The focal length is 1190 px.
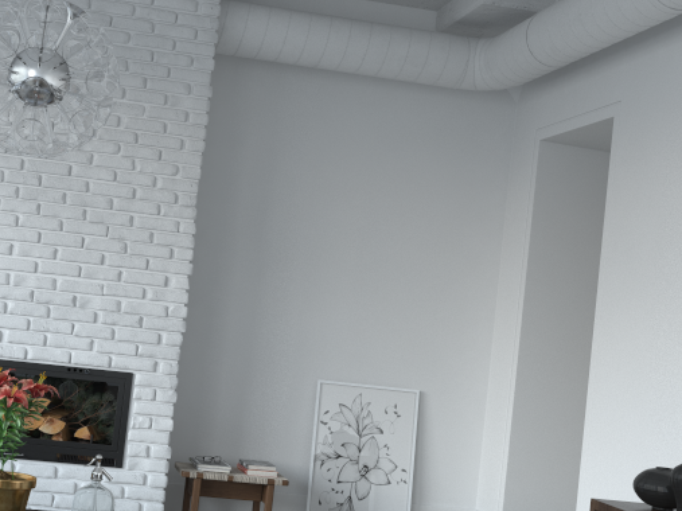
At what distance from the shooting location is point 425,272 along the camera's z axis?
7395mm

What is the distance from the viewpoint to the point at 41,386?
158 inches

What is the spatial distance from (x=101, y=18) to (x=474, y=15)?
2148 mm

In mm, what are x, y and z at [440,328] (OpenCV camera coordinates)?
(607, 451, 7406)

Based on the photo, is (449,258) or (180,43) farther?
(449,258)

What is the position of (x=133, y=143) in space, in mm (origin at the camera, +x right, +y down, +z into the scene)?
(-1123, -609, 6401)

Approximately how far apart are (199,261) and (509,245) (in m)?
1.90

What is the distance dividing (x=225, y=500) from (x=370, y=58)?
8.95 feet

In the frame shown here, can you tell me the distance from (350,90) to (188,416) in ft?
7.22

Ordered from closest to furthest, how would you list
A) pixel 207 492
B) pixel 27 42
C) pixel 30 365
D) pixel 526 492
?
pixel 27 42
pixel 30 365
pixel 207 492
pixel 526 492

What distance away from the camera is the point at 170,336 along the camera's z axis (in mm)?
6411

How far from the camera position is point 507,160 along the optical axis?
7551 millimetres

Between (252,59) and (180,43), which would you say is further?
(252,59)

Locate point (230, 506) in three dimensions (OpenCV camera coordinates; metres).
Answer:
(-0.66, 1.49, 7.04)

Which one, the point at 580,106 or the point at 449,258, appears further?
the point at 449,258

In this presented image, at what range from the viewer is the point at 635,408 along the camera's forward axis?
18.6 ft

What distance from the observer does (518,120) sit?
7519mm

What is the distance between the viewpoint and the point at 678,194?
552 centimetres

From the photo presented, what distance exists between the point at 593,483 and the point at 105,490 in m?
2.89

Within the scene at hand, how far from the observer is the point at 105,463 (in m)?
6.34

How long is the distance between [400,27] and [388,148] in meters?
0.78

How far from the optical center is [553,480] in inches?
280

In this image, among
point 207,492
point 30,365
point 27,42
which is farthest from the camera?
point 207,492
